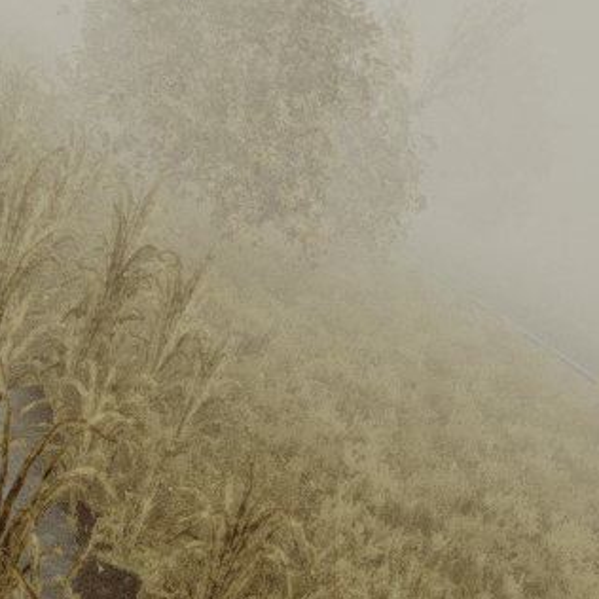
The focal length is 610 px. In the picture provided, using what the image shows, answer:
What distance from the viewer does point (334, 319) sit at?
1054 cm

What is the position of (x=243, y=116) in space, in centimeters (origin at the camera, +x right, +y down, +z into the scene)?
(-92, -310, 1034)

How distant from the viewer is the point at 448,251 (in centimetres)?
3245

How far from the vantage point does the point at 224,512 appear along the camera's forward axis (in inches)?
119

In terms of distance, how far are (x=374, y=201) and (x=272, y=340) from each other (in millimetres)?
9724

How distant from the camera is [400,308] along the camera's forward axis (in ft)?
40.2

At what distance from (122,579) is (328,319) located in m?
6.75

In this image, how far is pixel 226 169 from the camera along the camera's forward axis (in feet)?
34.1

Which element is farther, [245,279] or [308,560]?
[245,279]

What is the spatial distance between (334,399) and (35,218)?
3.80 meters

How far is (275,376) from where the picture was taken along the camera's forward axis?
716 centimetres

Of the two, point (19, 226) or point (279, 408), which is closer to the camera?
point (19, 226)

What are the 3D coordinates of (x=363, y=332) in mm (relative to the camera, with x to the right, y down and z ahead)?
(1082, 548, 10111)

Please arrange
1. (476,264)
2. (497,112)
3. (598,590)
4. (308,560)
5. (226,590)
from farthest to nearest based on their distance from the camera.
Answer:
(497,112), (476,264), (598,590), (308,560), (226,590)

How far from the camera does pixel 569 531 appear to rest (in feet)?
19.9

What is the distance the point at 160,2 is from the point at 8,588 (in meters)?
11.1

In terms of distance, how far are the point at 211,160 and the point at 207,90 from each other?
48.5 inches

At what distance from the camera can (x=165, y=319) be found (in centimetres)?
507

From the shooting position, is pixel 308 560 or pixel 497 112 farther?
pixel 497 112

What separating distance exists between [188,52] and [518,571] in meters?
10.4

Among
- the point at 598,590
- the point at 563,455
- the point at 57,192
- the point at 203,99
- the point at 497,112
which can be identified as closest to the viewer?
the point at 598,590

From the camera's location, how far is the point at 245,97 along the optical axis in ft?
35.3
